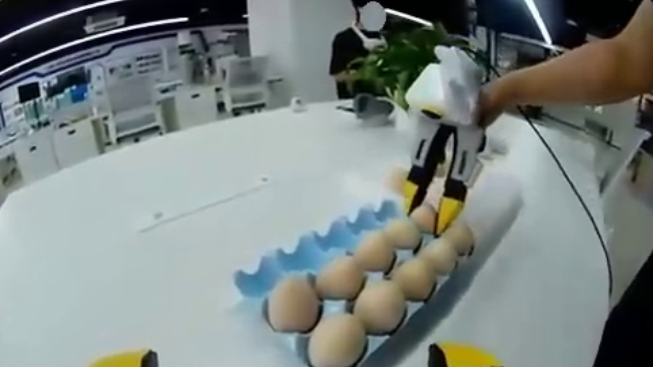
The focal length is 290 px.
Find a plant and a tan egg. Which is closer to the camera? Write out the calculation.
Plant: pixel (394, 64), depth ≈ 64.0 cm
Tan egg: pixel (340, 281), depth ≈ 23.5 cm
Compare the depths: 23.5 < 64.0
Closer: tan egg
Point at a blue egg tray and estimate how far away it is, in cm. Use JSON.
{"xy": [316, 247], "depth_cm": 30.5}
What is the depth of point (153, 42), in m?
4.551
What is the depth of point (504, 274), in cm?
27.8
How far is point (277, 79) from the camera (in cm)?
288.9
